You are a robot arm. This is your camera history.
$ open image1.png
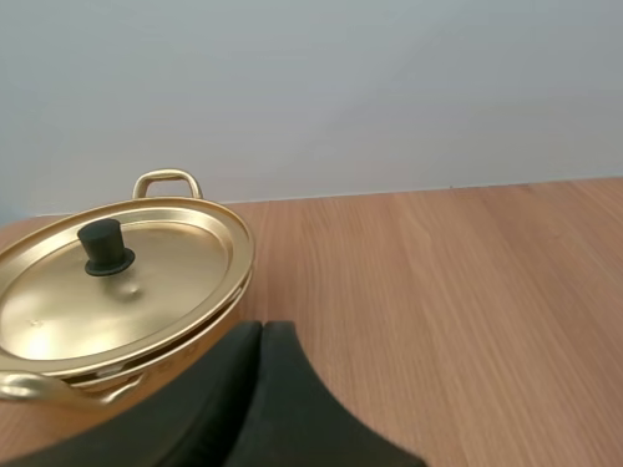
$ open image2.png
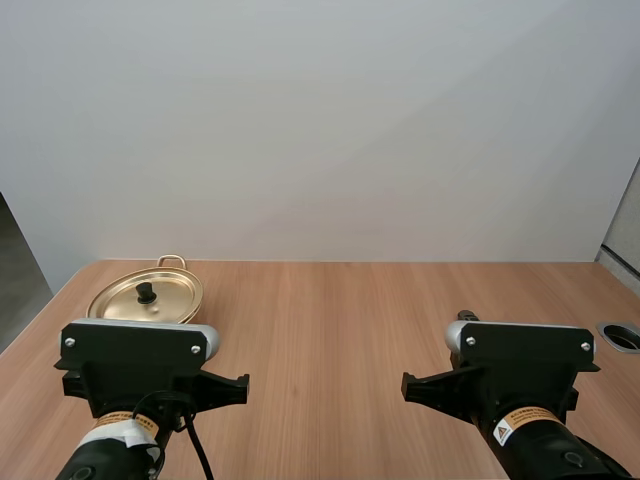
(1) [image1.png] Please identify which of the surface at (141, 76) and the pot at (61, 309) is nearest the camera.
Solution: The pot at (61, 309).
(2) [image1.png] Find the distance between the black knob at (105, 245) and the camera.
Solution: ~0.265 m.
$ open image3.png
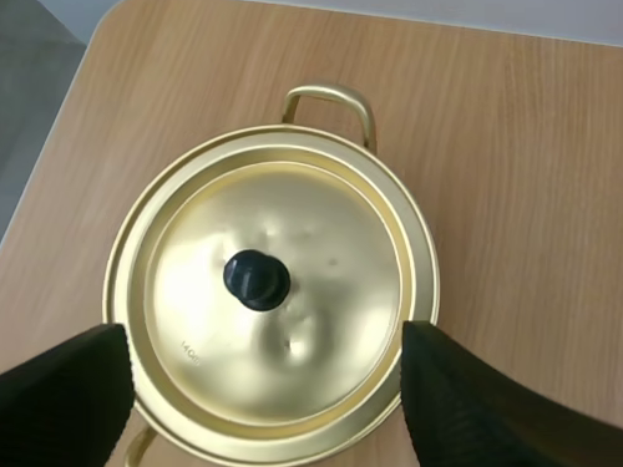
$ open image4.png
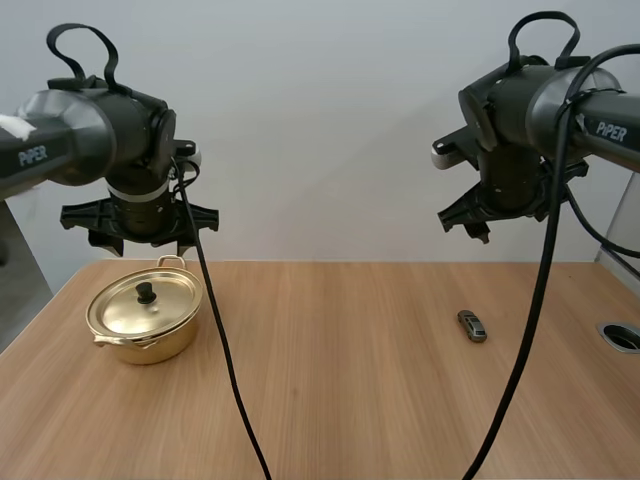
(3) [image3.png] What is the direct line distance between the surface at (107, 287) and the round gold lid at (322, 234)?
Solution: ~0.114 m.
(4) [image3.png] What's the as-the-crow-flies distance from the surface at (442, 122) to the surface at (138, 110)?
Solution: ~0.228 m.
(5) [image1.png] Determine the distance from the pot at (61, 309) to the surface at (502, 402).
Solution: ~0.244 m.
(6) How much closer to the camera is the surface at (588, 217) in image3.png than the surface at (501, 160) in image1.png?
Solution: 0.188 m.
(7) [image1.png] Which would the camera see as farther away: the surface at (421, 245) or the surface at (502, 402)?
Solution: The surface at (421, 245).
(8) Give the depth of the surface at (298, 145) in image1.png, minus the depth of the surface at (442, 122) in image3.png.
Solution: 0.147 m.
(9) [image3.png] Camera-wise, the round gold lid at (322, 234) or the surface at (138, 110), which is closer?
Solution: The round gold lid at (322, 234).
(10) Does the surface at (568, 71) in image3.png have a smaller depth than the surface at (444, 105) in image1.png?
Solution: Yes.
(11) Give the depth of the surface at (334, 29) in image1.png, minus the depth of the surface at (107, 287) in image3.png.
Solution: 0.161 m.
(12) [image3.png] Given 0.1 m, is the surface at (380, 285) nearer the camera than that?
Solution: No.
